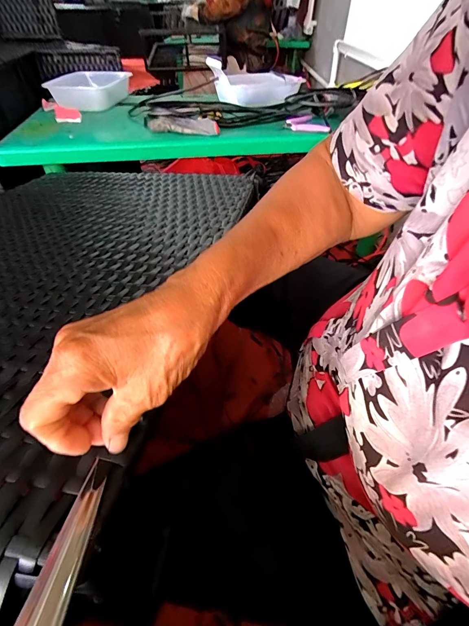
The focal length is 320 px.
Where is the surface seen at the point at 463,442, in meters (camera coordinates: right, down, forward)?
(0.107, 0.060, 0.151)

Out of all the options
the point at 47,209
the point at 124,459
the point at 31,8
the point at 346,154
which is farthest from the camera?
the point at 31,8

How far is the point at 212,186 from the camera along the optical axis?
637 millimetres

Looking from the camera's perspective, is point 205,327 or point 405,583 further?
point 405,583

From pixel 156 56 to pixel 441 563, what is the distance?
8.540ft

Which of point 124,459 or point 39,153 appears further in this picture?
point 39,153

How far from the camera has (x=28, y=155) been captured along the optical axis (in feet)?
2.524

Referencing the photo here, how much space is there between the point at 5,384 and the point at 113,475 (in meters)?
0.127

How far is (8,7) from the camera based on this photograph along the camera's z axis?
3.474ft

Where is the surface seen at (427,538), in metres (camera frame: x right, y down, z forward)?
(0.112, 0.131, 0.188)

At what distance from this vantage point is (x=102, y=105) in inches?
41.37

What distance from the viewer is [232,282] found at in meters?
0.201

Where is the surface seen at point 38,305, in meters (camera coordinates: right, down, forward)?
(-0.207, -0.008, 0.340)

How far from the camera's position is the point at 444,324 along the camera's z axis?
17.4 centimetres

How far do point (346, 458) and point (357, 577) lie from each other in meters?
0.105

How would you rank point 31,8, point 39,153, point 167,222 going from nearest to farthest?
point 167,222
point 39,153
point 31,8

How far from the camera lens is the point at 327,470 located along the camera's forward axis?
0.302 metres

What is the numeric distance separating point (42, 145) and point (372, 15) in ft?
5.128

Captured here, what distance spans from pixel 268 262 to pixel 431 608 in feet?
1.015

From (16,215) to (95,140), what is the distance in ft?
1.212

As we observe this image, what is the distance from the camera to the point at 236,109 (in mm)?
991

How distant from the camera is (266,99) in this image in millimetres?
1040

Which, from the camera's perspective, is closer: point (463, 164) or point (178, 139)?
point (463, 164)
